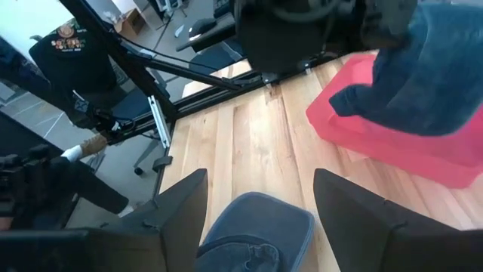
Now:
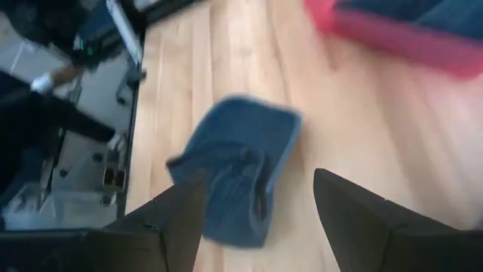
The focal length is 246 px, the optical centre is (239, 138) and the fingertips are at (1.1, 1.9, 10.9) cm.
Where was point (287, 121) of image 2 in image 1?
[302, 218]
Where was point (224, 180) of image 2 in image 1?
out of view
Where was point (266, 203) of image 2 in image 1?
out of view
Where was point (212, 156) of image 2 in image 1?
[229, 251]
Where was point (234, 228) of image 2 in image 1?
out of view
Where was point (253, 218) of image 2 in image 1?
out of view
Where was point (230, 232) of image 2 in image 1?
out of view
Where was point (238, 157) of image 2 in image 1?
[254, 253]
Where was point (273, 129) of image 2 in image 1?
[289, 226]
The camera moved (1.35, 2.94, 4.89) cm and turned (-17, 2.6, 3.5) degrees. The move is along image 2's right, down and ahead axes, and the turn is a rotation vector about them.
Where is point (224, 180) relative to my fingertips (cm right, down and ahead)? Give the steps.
In image 1: out of view, so can't triangulate
Depth by eye ≈ 36.1 cm
Right of the camera = (x - centre x) × depth / focal length = (224 - 239) × 36.1 / 246 = -2.2 cm
Down from the camera = (y - centre y) × depth / focal length = (180 - 138) × 36.1 / 246 = 6.2 cm
Offset = (right, down, depth) - fingertips = (-2.2, 6.2, 36.1) - (1.1, 1.9, 10.9) = (-3.3, 4.3, 25.2) cm
Between the fingers? no
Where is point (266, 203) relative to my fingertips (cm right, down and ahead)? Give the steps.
In image 1: out of view, so can't triangulate
Depth by eye ≈ 28.4 cm
Right of the camera = (x - centre x) × depth / focal length = (266 - 239) × 28.4 / 246 = 3.1 cm
Down from the camera = (y - centre y) × depth / focal length = (203 - 138) × 28.4 / 246 = 7.5 cm
Offset = (right, down, depth) - fingertips = (3.1, 7.5, 28.4) - (1.1, 1.9, 10.9) = (2.0, 5.6, 17.5) cm
Between the fingers? no
